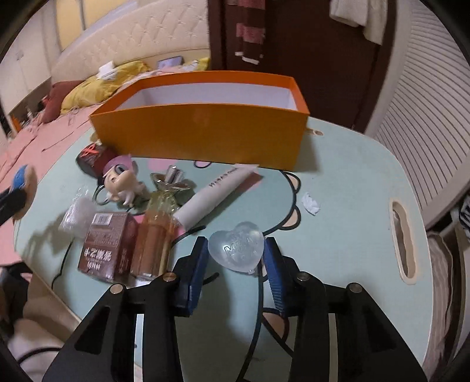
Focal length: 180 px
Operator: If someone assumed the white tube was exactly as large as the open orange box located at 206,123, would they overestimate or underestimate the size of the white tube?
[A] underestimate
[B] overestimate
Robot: [B]
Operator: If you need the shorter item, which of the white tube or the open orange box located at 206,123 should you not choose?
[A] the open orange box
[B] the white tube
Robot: [A]
